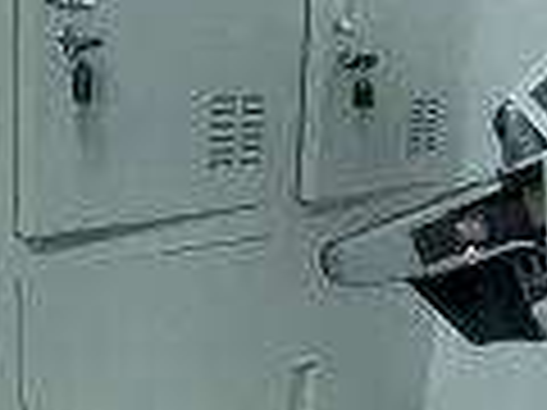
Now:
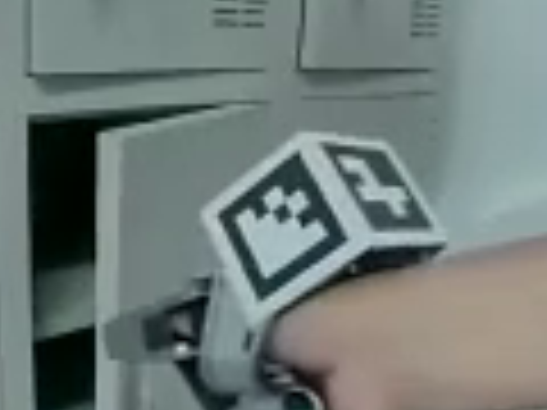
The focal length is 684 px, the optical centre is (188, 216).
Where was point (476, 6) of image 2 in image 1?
[472, 114]
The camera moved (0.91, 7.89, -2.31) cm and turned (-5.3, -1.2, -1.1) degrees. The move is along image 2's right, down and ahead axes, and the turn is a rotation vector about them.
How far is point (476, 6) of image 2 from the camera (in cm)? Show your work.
Match in image 1: (472, 114)
Lens distortion: too large to triangulate
Depth ≈ 90.9 cm
